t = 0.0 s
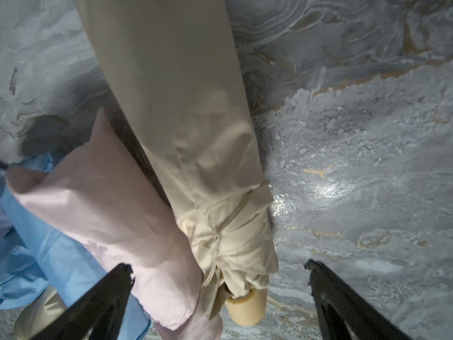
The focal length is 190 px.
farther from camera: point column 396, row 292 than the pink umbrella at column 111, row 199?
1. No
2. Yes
2. Yes
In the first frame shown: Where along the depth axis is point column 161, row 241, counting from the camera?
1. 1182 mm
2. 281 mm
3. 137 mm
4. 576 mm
3. 137 mm
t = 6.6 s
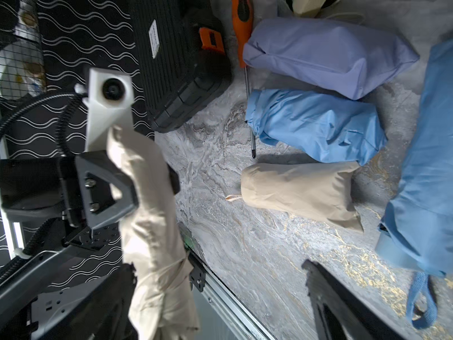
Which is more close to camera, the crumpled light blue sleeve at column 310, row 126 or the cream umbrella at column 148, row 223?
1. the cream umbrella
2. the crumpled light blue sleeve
1. the cream umbrella
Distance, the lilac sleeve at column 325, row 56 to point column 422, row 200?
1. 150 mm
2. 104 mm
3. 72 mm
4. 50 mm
1. 150 mm
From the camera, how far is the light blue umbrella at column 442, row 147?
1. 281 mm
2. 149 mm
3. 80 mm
2. 149 mm
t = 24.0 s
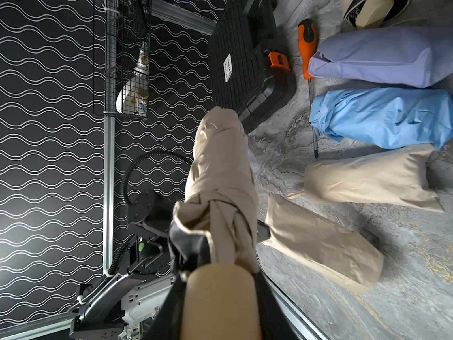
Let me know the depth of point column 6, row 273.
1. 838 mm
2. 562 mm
2. 562 mm
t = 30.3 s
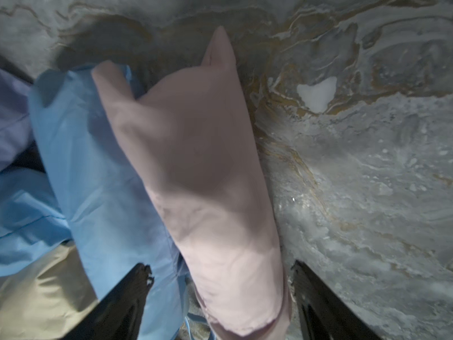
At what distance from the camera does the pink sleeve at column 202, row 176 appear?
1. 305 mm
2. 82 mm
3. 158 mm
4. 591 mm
2. 82 mm
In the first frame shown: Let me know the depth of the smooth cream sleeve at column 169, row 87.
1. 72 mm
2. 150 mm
1. 72 mm
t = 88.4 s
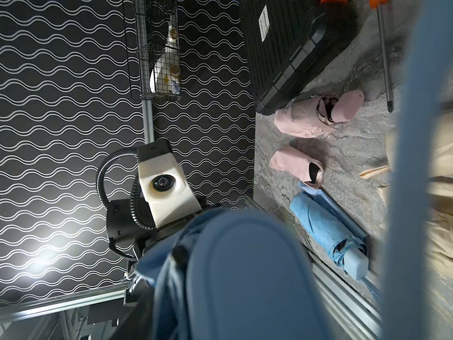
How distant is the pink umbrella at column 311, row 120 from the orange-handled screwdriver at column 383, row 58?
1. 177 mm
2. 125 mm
2. 125 mm
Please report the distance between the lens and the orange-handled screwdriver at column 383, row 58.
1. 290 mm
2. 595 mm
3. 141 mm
1. 290 mm
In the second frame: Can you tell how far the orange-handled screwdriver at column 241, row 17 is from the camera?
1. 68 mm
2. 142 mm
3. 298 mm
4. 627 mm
3. 298 mm
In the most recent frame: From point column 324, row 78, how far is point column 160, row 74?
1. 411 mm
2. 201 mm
1. 411 mm
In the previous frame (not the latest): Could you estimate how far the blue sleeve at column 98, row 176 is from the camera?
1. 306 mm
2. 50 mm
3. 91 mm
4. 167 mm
3. 91 mm
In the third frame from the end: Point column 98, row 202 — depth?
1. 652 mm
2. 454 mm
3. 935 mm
1. 652 mm
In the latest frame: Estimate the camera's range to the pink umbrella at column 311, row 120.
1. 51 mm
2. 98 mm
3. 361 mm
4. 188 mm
3. 361 mm
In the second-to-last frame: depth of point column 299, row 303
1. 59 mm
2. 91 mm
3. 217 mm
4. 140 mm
2. 91 mm
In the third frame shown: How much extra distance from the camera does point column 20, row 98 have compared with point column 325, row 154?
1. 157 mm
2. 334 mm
1. 157 mm
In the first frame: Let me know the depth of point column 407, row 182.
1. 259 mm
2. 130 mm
2. 130 mm
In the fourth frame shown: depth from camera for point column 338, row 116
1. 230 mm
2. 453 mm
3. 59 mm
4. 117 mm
4. 117 mm
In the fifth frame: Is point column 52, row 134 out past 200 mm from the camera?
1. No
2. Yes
2. Yes
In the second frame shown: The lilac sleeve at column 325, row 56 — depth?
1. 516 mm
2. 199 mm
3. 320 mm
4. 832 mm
2. 199 mm
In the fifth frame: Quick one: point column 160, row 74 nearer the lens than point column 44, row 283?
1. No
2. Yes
2. Yes
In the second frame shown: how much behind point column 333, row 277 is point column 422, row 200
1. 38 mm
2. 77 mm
2. 77 mm
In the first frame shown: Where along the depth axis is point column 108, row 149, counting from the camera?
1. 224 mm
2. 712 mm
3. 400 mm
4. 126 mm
4. 126 mm
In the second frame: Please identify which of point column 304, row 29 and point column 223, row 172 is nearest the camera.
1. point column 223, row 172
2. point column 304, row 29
2. point column 304, row 29
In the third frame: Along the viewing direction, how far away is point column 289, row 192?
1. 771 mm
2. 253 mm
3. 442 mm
3. 442 mm
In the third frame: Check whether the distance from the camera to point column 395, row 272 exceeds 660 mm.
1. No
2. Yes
1. No
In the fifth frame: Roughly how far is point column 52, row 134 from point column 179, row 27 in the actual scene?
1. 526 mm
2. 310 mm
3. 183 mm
1. 526 mm
